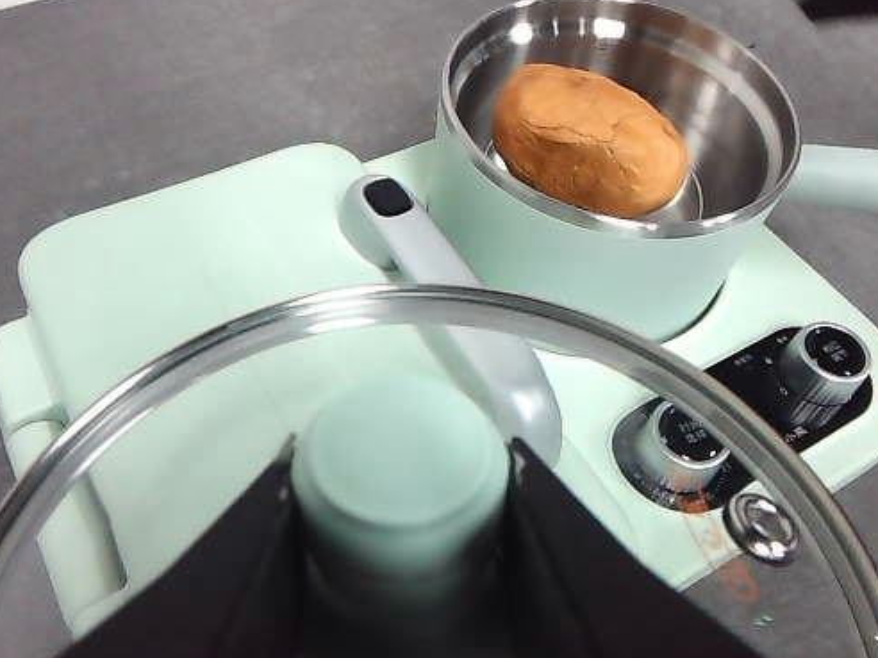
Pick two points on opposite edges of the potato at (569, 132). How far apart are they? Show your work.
Real size ≈ 9.3 cm
Opposite edges: (497, 100), (684, 185)
Size in the image = √((684 - 497)² + (185 - 100)²) = 205 px
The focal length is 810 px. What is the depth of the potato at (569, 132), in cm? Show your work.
Distance from the camera = focal length · real size / size in the image = 810 · 9.3 / 205 = 36.7 cm
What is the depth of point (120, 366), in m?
0.321
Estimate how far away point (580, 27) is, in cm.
40.4
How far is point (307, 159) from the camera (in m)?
0.407
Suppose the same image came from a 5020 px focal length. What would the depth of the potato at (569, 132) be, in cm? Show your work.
Distance from the camera = focal length · real size / size in the image = 5020 · 9.3 / 205 = 227.7 cm
